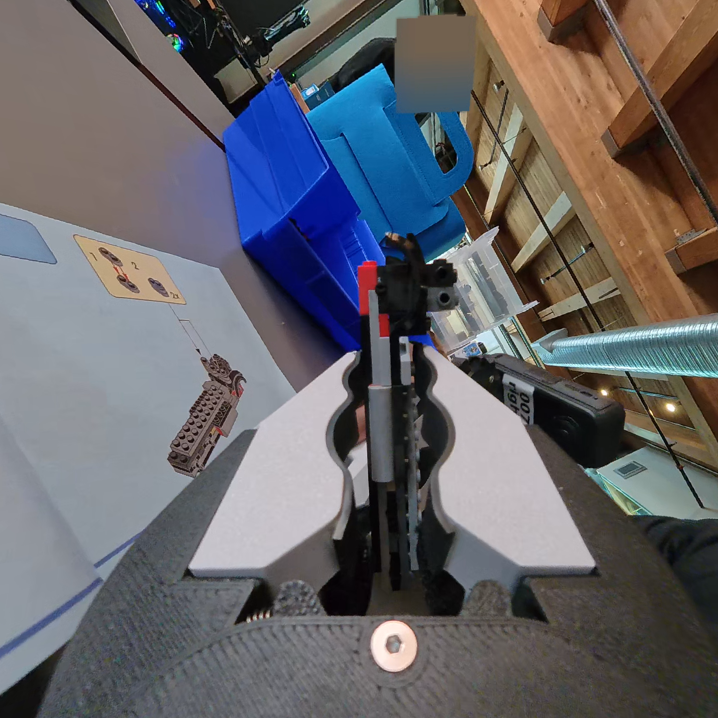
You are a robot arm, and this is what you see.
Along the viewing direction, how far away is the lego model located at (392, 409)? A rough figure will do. 12 centimetres
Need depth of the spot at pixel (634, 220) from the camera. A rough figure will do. 345 centimetres
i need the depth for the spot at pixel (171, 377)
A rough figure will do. 17 centimetres
